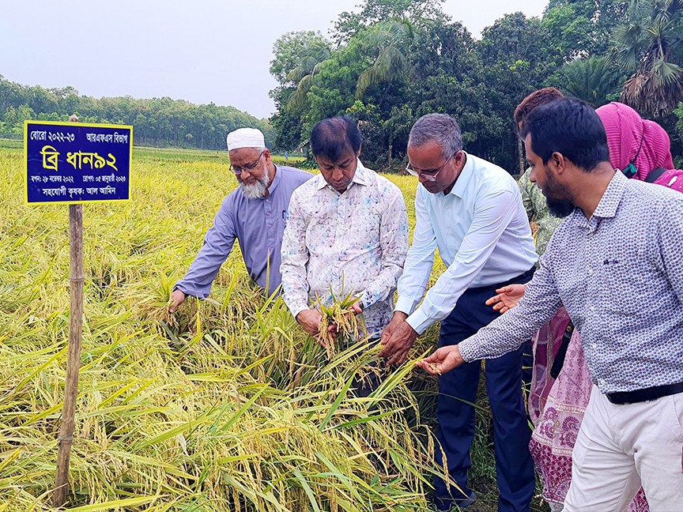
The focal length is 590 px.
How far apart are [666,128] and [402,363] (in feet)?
63.8

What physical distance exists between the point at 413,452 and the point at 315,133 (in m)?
1.28

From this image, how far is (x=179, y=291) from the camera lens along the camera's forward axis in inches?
104

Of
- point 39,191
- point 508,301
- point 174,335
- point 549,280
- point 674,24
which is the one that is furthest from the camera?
point 674,24

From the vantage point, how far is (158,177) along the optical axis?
28.1 ft

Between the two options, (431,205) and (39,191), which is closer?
(39,191)

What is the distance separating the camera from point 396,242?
7.72 ft

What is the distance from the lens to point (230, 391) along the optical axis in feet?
6.64

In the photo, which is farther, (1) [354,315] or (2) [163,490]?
(1) [354,315]

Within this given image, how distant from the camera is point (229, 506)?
5.50 feet

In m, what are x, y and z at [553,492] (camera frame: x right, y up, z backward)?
(0.79, -0.89, -2.20)

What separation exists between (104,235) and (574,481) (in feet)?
11.6

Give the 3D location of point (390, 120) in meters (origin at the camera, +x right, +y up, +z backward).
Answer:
(1.90, 5.30, -22.91)

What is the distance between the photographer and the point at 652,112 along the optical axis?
57.8ft

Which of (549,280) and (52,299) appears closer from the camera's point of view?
(549,280)

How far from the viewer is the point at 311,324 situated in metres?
2.21

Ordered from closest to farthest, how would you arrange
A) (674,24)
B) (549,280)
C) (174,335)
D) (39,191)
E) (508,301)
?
(39,191), (549,280), (508,301), (174,335), (674,24)

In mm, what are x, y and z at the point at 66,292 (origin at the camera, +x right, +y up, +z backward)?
(-1387, -186, -2944)

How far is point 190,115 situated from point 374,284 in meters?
49.3

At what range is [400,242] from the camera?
2.36 metres

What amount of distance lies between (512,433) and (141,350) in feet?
4.90

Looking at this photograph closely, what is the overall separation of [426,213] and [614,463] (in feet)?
3.89

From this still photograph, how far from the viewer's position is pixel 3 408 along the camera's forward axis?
1.80 m
